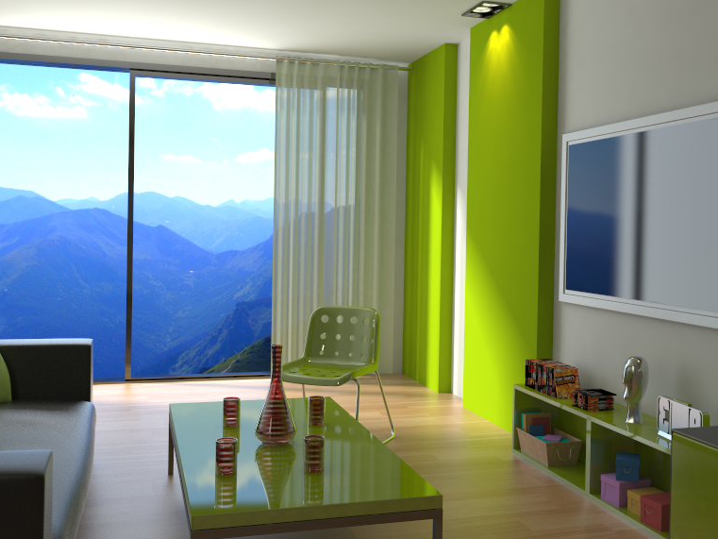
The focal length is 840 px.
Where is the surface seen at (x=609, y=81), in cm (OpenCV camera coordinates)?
(128, -96, 418)

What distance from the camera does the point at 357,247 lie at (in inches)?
273

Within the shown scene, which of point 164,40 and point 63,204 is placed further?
point 63,204

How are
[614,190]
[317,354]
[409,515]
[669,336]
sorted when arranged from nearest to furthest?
[409,515] < [669,336] < [614,190] < [317,354]

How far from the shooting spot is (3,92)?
1181 cm

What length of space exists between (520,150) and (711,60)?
5.36ft

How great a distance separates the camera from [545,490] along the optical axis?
156 inches

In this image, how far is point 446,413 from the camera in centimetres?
561

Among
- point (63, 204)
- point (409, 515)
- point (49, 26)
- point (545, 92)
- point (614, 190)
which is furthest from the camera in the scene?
point (63, 204)

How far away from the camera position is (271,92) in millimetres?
12796

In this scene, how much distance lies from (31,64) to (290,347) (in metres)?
2.94

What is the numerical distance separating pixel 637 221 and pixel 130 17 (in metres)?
3.72

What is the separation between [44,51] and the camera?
250 inches

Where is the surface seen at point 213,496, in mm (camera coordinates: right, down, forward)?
(-467, 733, 2757)

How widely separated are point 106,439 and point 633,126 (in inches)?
132

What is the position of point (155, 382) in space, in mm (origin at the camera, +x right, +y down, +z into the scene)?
(-1582, 879, 6645)

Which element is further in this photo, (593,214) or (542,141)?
(542,141)

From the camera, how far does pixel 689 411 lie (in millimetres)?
3282

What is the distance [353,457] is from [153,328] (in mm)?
9952

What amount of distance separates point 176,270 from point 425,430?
27.2ft

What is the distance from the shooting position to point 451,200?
20.6ft

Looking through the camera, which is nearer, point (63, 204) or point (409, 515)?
point (409, 515)

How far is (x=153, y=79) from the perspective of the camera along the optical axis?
41.1ft
